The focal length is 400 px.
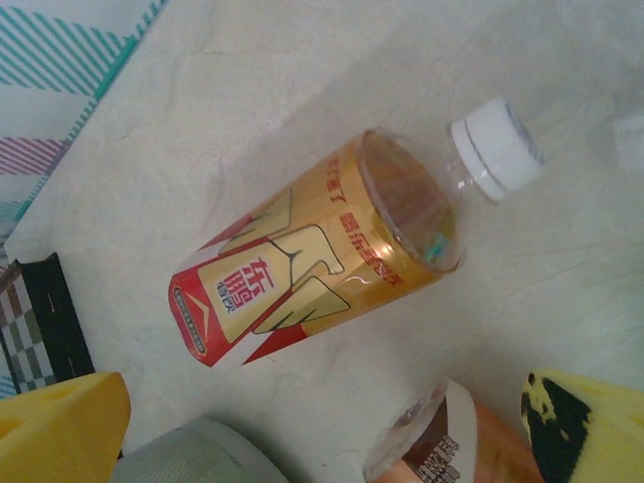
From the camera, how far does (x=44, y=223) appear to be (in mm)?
486

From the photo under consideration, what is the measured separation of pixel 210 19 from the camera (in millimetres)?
249

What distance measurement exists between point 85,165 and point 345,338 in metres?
0.326

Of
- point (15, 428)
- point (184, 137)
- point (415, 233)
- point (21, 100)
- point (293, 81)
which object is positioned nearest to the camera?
point (15, 428)

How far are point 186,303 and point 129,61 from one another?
22.4cm

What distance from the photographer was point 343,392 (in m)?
0.236

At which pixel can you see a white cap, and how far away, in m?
(494, 146), 0.121 m

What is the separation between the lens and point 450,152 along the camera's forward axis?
173mm

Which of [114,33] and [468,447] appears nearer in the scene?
[468,447]

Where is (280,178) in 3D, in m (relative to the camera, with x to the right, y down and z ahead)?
(-0.022, -0.038, 0.237)

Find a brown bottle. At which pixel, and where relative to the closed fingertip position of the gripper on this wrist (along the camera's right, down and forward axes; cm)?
[473,443], offset (5.4, 3.6, 4.7)

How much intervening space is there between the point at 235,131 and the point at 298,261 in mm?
136

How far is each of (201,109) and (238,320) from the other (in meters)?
0.161

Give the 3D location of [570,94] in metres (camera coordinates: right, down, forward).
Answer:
(0.093, -0.055, 0.144)

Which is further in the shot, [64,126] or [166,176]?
[64,126]

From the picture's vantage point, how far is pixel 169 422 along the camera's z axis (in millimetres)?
379

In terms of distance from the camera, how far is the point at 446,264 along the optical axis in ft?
0.475

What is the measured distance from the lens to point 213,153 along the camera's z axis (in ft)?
0.884

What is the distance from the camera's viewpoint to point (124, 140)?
1.108 feet
